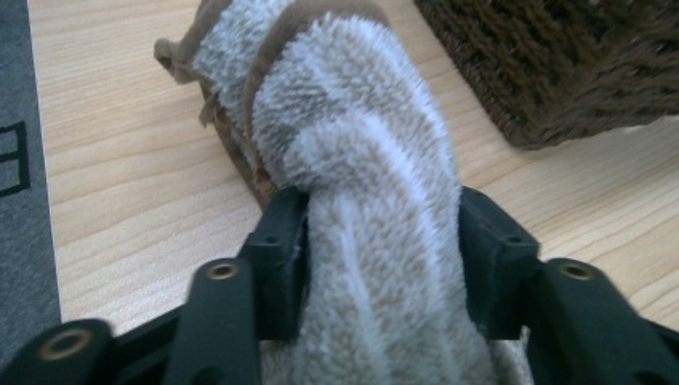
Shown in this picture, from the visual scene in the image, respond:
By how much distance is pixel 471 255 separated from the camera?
0.084 meters

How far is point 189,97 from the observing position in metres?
0.167

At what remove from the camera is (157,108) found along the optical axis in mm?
163

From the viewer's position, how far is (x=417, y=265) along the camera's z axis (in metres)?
0.080

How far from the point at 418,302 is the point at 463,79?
14.3 cm

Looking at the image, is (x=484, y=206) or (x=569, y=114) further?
(x=569, y=114)

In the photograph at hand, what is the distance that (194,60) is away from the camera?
10.0 centimetres

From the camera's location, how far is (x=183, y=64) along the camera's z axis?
106 millimetres

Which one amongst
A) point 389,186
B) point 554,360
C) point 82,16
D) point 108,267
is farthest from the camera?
point 82,16

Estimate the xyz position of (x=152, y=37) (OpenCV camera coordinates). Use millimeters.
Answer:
(-99, -82, 182)

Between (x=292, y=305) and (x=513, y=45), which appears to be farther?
(x=513, y=45)

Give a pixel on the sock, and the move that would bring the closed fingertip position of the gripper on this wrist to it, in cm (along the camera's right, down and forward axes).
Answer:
[361,145], offset (-0.5, -1.9, -3.0)

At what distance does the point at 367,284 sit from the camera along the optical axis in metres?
0.079

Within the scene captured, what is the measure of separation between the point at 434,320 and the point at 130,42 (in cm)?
19.6

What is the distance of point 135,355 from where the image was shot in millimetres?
64

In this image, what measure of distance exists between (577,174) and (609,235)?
0.101ft

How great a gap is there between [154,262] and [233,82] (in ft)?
0.261

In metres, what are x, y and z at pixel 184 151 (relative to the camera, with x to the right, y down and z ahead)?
(-0.069, -0.018, 0.154)
